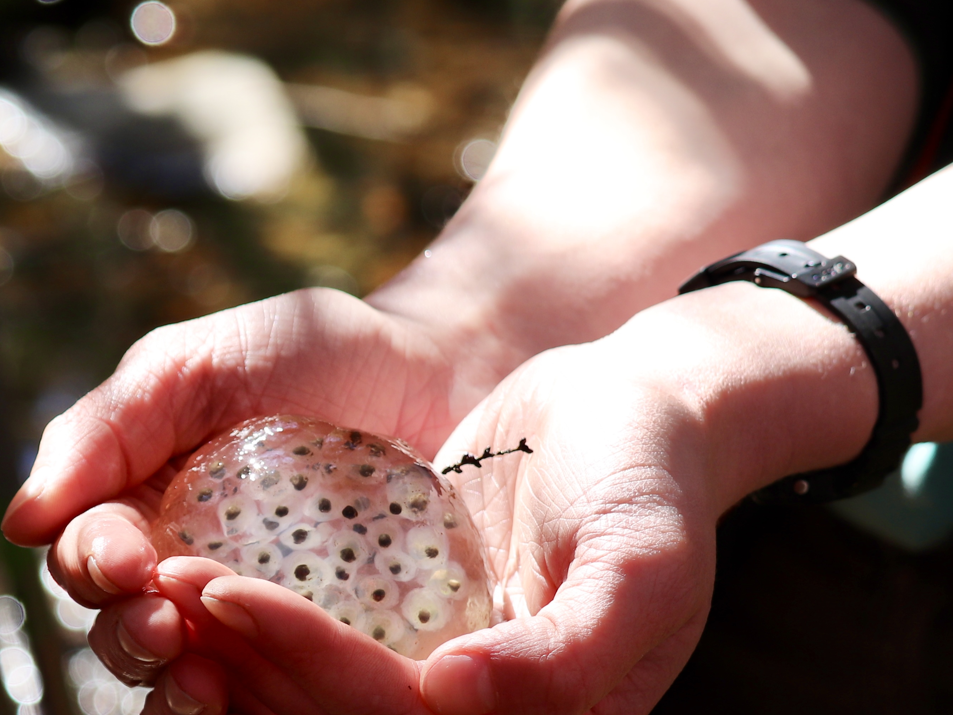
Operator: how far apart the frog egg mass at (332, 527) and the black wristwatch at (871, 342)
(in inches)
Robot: 5.4in
